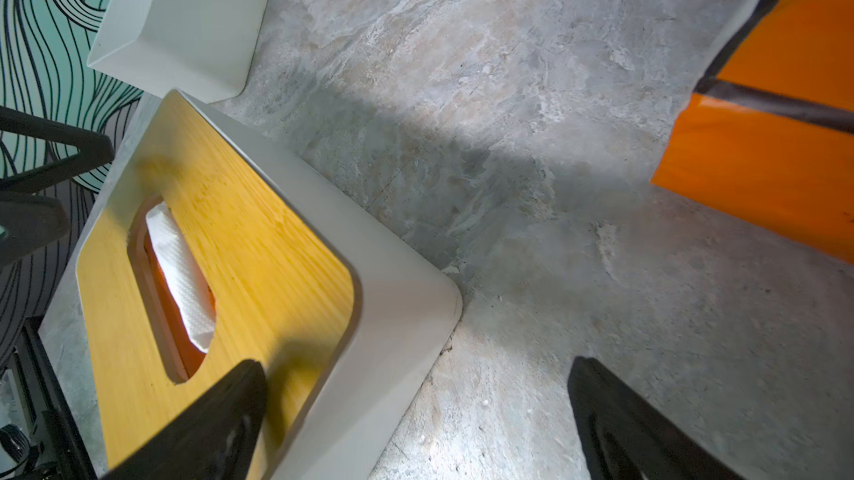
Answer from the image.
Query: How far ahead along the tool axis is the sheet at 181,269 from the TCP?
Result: 4.8 cm ahead.
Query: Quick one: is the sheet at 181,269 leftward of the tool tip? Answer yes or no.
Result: yes
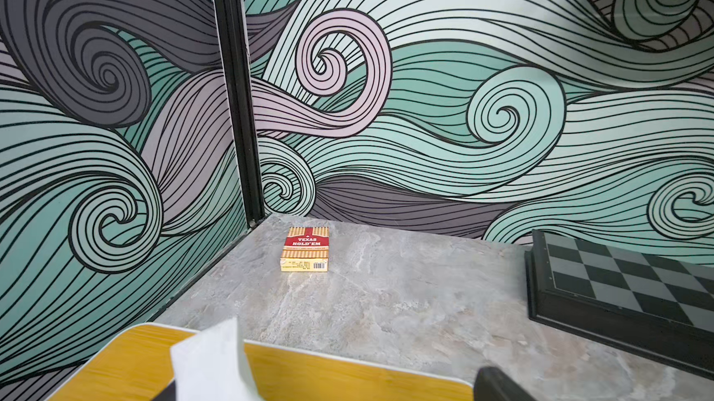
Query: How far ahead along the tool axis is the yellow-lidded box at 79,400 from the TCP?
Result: 1.8 cm ahead.
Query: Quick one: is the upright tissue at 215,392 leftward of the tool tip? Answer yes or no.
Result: yes
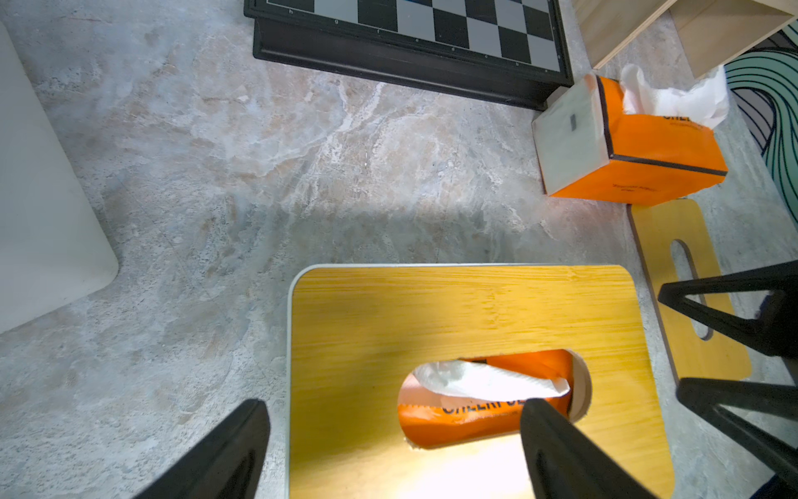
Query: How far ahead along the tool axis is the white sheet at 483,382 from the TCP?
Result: 4.4 cm ahead.
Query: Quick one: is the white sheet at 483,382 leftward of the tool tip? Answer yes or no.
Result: no
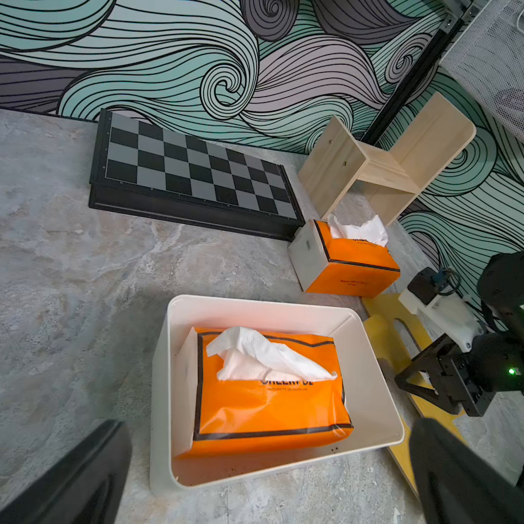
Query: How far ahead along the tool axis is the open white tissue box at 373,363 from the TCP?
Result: 18.2 cm ahead.
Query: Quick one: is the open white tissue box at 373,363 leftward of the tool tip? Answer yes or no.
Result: no
